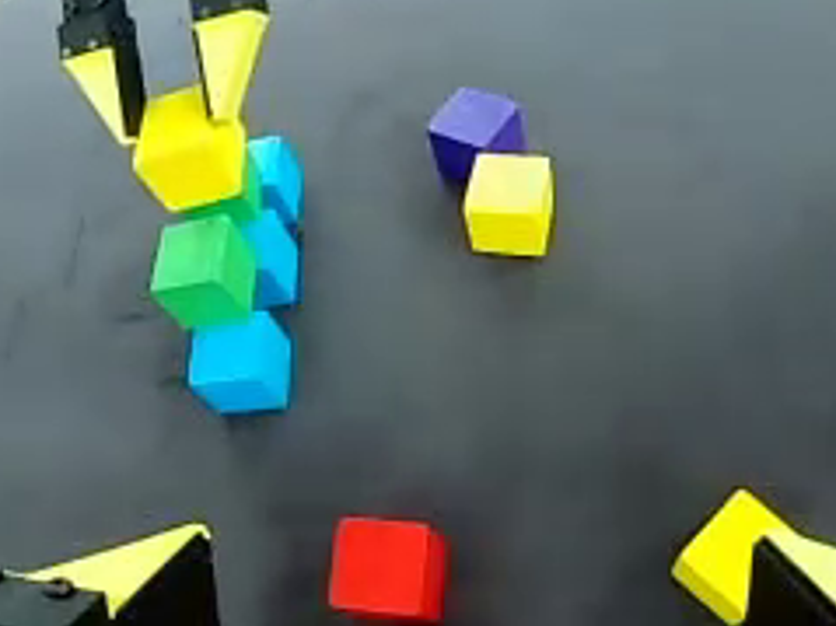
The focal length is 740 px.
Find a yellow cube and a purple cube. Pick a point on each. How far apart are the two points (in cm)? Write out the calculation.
Yellow cube: pixel (508, 187), depth ≈ 29.2 cm
Purple cube: pixel (480, 124), depth ≈ 31.2 cm
Gap across the image ≈ 3.2 cm
Depth gap = 31.2 - 29.2 = 2.0 cm
Total distance = √(gap across the image² + depth gap²) = √(3.2² + 2.0²) = 3.8 cm
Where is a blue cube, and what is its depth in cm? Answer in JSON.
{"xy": [239, 361], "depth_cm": 26.6}
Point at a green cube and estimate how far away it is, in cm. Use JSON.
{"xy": [208, 264], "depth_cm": 25.5}
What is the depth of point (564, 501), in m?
0.251
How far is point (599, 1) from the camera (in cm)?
39.6
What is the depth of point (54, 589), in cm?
6.7
